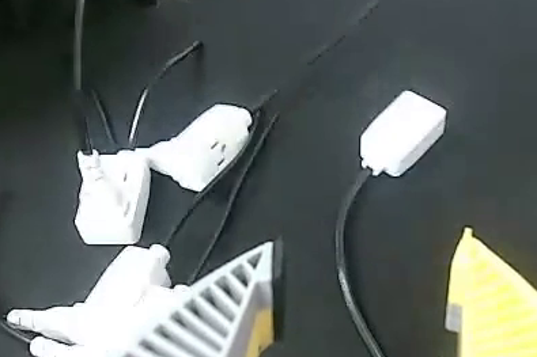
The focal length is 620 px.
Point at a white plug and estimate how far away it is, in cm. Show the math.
Position in the image: (409, 126)
Opposite edges: (368, 167), (433, 103)
Span in pixels = sqrt((433 - 368)**2 + (167 - 103)**2) = 91 px
True span ~ 5.1 cm
Distance = focal length * true span / span in pixels = 620 * 5.1 / 91 = 34.7 cm
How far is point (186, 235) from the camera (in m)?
0.305
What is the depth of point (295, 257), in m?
0.296
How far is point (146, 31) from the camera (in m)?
0.403
